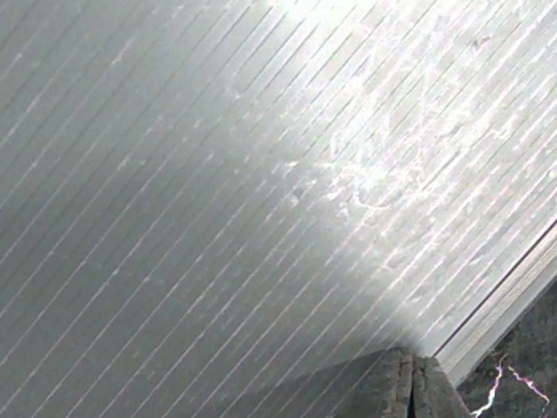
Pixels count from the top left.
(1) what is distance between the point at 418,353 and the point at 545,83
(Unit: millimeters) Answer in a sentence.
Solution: Between the point at 418,353 and the point at 545,83, the distance is 60 millimeters.
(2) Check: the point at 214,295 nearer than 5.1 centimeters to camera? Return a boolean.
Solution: False
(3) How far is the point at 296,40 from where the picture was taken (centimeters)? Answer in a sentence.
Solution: The estimated depth of the point at 296,40 from the camera is 11.4 centimeters.
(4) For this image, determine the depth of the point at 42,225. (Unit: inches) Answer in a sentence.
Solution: The distance between the lens and the point at 42,225 is 4.6 inches.
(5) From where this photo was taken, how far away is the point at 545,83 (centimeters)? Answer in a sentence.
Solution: Looking through the camera, the point at 545,83 is about 12.6 centimeters away.
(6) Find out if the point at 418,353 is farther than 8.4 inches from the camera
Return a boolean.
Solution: False
